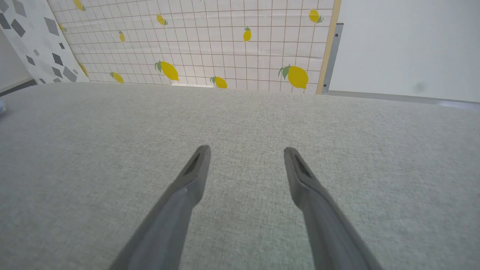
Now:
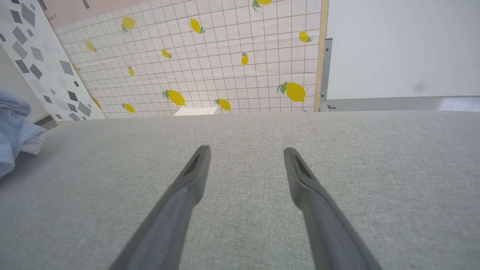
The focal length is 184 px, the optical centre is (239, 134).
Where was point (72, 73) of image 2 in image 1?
[57, 33]
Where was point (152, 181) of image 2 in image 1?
[118, 153]
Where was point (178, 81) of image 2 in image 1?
[173, 52]
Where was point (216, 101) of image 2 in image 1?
[212, 79]
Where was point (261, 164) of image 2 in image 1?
[256, 144]
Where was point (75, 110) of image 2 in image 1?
[59, 75]
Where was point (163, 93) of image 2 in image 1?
[155, 64]
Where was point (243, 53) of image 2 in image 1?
[247, 27]
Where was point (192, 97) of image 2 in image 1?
[187, 72]
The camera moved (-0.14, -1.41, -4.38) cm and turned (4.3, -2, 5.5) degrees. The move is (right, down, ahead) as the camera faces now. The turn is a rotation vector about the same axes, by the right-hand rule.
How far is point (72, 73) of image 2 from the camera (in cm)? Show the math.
Same point in image 1: (57, 33)
Lens distortion: too large to triangulate
Estimated depth ~ 101.9 cm
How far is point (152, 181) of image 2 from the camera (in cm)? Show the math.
Same point in image 1: (118, 153)
Lens distortion: small
With the camera's turn undone = (118, 153) rotated by (-4.3, 2, -5.5) degrees = (129, 178)
Parallax in x = 129 - 152 = -23 px
Pixels from centre = 129 - 239 = -110 px
Depth = (focal length * move right - pixels from centre * move ahead) / parallax = (184 * (-0.14) - (-110) * (-4.38)) / (-23) = (-25.76 - 481.8) / (-23) = -507.56 / (-23) = 22.1 cm
